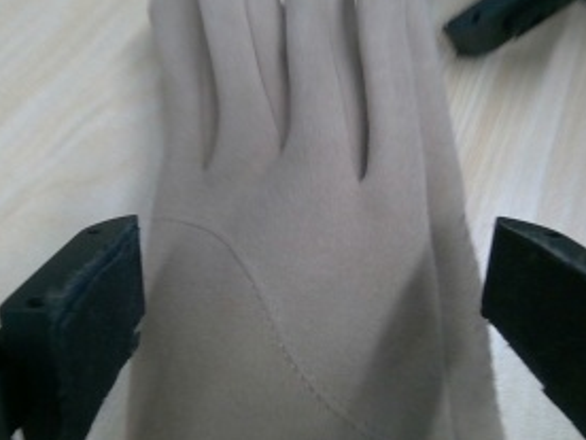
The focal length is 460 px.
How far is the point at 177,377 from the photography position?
114 mm

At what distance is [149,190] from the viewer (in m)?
0.15

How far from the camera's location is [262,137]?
161 millimetres

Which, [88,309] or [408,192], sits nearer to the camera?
[88,309]

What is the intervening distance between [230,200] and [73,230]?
50 millimetres

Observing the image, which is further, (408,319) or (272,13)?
(272,13)

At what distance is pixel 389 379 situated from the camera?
4.67 inches

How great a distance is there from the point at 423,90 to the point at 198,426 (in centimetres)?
13.8

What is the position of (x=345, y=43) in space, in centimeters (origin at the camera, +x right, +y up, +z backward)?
(2.0, 6.8, -17.8)

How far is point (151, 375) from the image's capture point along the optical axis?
0.371 ft

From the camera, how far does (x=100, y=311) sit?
76mm

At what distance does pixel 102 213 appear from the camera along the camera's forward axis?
0.471 feet

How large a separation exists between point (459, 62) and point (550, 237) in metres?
0.12

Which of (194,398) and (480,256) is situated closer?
(194,398)

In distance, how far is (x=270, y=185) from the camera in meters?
0.15

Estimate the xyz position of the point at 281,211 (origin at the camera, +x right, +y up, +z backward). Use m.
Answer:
(-0.004, 0.003, -0.140)

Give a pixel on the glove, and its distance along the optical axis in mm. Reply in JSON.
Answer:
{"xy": [302, 224], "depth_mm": 139}

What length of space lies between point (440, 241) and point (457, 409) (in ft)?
0.18
